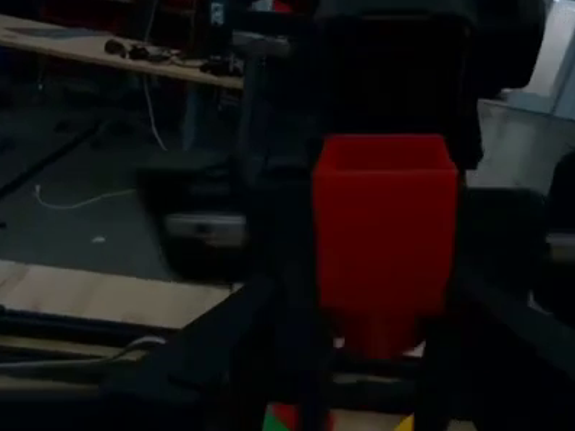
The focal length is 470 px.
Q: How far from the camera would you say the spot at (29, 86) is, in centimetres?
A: 374.3 cm
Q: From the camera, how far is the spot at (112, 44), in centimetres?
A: 256.9 cm
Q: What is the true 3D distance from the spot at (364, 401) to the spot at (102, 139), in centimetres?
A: 332.6 cm
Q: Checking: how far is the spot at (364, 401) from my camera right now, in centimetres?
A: 49.3 cm
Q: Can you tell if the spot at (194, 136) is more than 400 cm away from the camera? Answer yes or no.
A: no
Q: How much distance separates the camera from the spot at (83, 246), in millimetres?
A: 2167 mm
